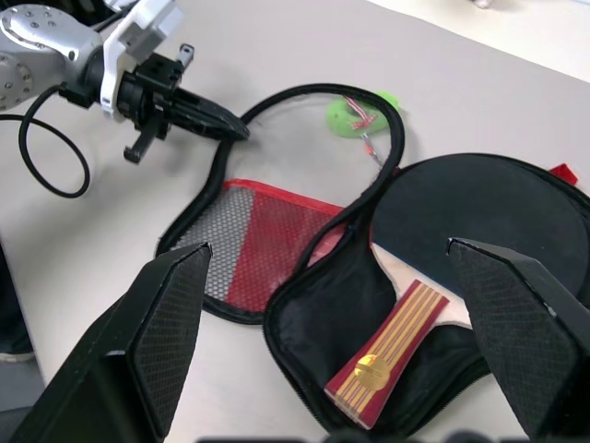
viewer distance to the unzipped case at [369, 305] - 10.4 inches
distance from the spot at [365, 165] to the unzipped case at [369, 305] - 5.9 inches
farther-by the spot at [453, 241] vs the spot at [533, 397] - 1.4 inches
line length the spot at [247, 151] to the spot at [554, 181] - 11.3 inches
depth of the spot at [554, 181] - 12.4 inches
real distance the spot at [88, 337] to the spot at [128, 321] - 0.3 inches
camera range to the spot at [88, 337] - 2.5 inches
